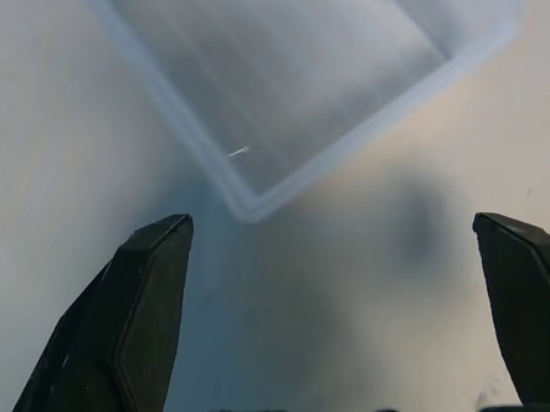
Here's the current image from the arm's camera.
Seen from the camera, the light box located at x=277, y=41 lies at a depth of 190mm.
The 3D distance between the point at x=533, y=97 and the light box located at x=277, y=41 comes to 99mm.
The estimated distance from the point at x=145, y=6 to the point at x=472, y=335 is 173mm.
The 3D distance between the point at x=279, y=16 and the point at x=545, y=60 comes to 104mm.
